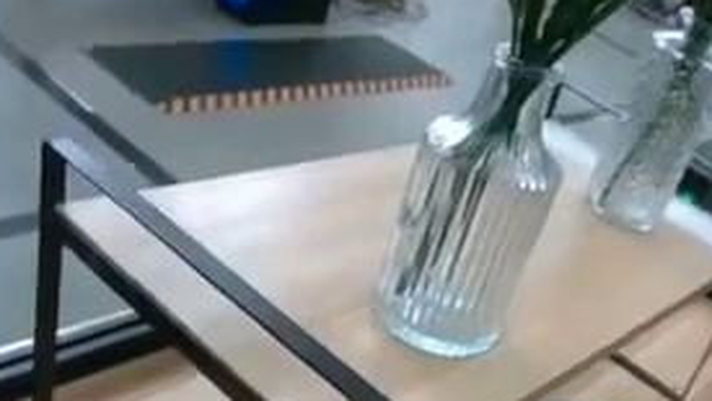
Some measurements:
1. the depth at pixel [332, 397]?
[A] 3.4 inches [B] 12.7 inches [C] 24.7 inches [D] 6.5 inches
[B] 12.7 inches
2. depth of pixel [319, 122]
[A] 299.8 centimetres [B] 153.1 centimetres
[A] 299.8 centimetres
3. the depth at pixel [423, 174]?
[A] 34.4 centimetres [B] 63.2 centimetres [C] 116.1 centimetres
[A] 34.4 centimetres
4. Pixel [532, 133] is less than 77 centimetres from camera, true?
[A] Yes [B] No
[A] Yes
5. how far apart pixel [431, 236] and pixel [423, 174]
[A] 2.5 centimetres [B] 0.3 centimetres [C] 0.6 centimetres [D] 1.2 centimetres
[A] 2.5 centimetres
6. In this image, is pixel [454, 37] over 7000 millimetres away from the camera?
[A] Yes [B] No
[B] No
